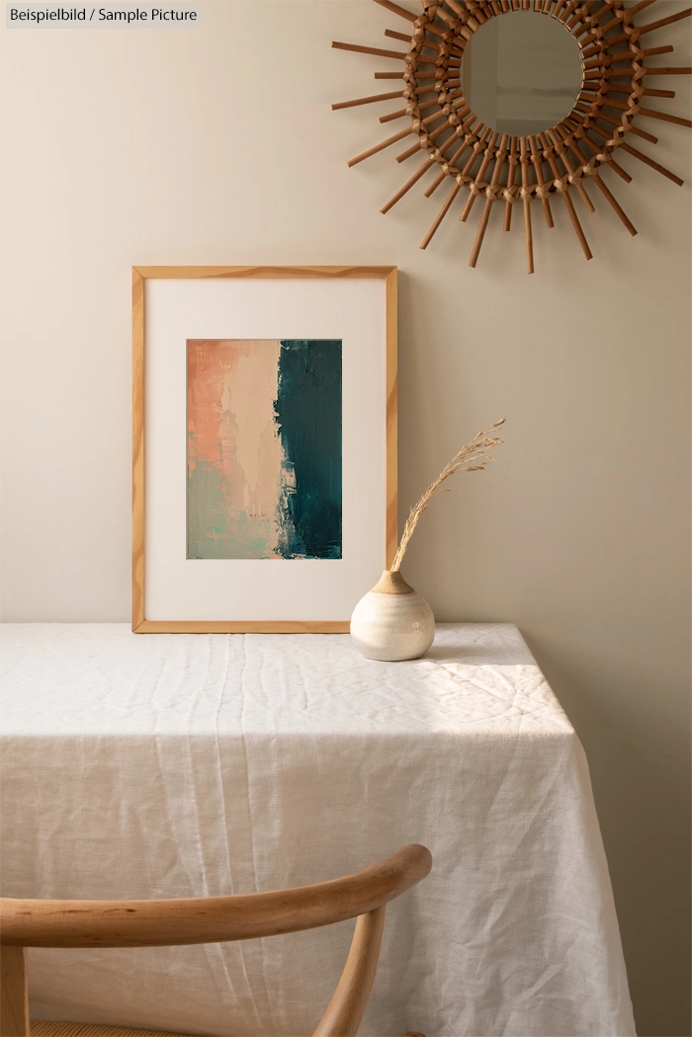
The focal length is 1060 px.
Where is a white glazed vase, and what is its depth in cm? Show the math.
Location: (392, 621)
Endpoints: (389, 569), (393, 662)
Apparent size = sqrt((393 - 389)^2 + (662 - 569)^2) = 93 px
Actual size ≈ 11.4 cm
Depth = focal length * actual size / apparent size = 1060 * 11.4 / 93 = 129.9 cm
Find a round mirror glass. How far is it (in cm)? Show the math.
Location: (521, 73)
Endpoints: (506, 132), (537, 13)
Apparent size = sqrt((537 - 506)^2 + (132 - 13)^2) = 123 px
Actual size ≈ 16.5 cm
Depth = focal length * actual size / apparent size = 1060 * 16.5 / 123 = 142.2 cm
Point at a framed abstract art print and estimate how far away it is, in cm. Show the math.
Location: (260, 443)
Endpoints: (245, 630), (276, 267)
Apparent size = sqrt((276 - 245)^2 + (630 - 267)^2) = 364 px
Actual size ≈ 50.0 cm
Depth = focal length * actual size / apparent size = 1060 * 50.0 / 364 = 145.6 cm
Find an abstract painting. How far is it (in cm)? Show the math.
Location: (264, 449)
Endpoints: (264, 339), (264, 557)
Apparent size = 557 - 339 = 218 px
Actual size ≈ 29.8 cm
Depth = focal length * actual size / apparent size = 1060 * 29.8 / 218 = 144.9 cm
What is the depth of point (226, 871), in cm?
109.3
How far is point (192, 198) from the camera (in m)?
1.440
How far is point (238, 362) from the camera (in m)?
1.443
